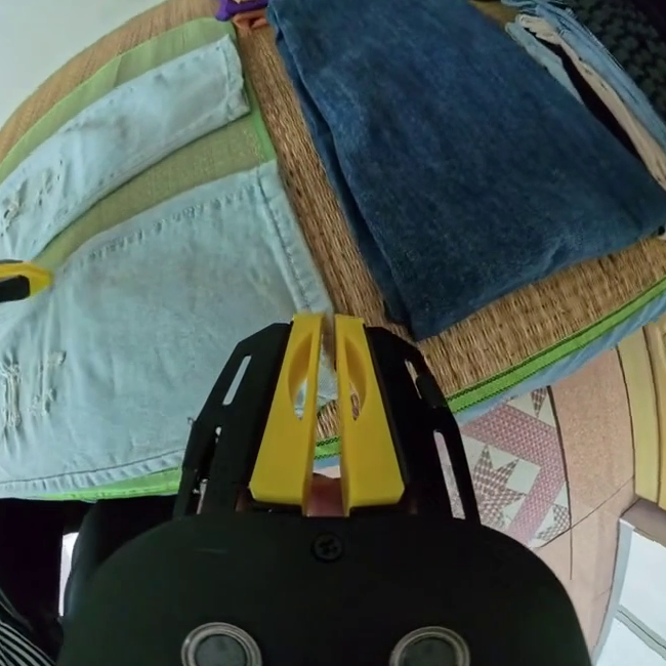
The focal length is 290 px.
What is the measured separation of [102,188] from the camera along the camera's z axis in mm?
260

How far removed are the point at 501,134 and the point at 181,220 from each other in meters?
0.304

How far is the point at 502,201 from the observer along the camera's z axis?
0.182m

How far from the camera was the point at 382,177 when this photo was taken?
196 millimetres

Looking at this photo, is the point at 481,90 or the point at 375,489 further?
the point at 481,90

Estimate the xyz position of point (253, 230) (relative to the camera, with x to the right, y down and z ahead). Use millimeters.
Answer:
(-67, -86, 226)

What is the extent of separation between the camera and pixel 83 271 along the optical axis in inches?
9.37

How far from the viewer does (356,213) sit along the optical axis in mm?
203

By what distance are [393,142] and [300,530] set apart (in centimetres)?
25.1

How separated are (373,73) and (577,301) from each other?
0.923 ft

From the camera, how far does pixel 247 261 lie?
0.223 meters

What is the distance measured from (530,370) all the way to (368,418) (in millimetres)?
194

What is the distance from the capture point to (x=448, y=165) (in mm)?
194

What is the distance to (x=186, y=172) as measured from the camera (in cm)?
25.0

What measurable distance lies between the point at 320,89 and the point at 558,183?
0.765 feet

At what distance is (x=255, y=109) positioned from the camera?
0.256 m

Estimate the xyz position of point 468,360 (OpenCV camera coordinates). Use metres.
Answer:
(0.104, 0.021, 0.204)

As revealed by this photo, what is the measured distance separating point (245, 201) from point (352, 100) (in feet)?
0.437

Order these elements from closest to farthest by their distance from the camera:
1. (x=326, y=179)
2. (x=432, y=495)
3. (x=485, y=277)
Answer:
(x=432, y=495), (x=485, y=277), (x=326, y=179)

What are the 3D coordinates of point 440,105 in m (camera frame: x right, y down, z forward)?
(0.097, -0.203, 0.198)

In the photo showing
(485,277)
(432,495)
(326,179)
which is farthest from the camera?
(326,179)

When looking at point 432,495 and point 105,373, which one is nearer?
point 432,495

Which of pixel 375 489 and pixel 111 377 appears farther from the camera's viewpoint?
pixel 111 377
